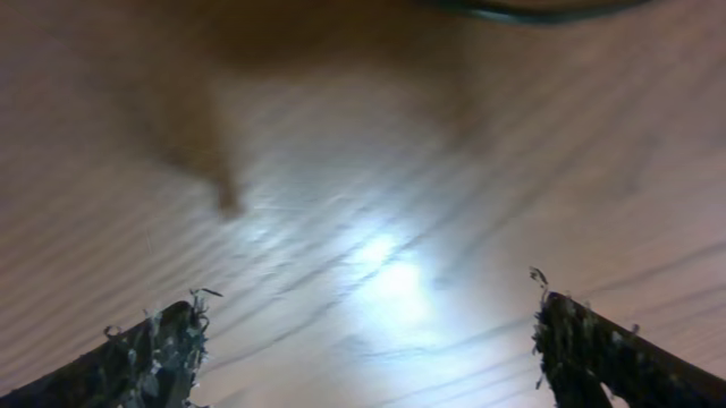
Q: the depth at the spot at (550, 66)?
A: 4.6 in from the camera.
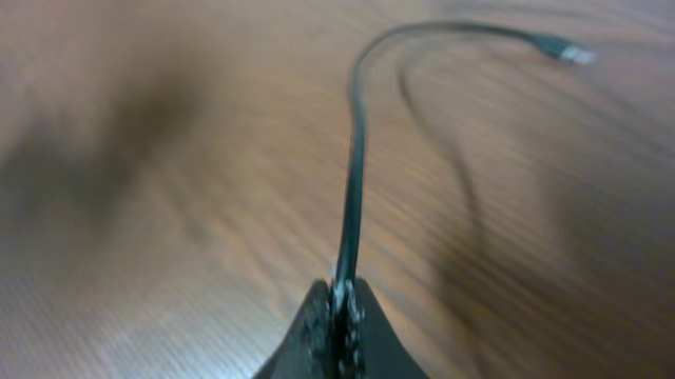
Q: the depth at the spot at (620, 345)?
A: 6.2 in from the camera.
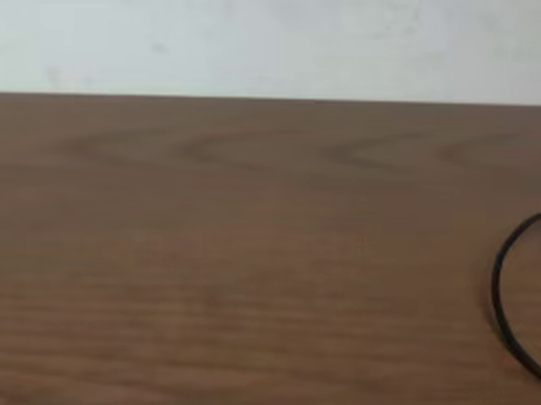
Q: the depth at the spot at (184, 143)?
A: 21.0 in from the camera.
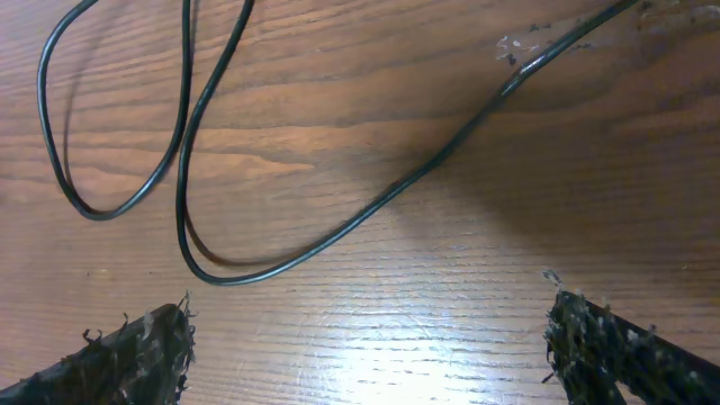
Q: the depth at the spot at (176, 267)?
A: 8.8 in from the camera.
